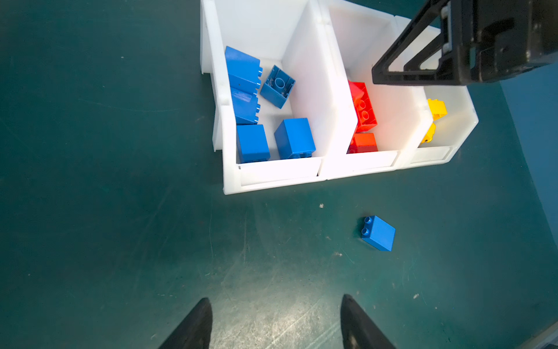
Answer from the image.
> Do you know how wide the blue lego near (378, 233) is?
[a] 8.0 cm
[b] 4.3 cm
[b] 4.3 cm
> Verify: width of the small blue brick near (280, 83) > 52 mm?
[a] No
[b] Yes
[a] No
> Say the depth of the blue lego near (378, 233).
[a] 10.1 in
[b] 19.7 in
[a] 10.1 in
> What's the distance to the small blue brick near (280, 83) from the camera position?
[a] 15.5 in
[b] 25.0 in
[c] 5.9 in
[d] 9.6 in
[d] 9.6 in
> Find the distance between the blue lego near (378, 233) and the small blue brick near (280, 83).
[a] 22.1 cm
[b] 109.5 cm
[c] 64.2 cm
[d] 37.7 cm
[a] 22.1 cm
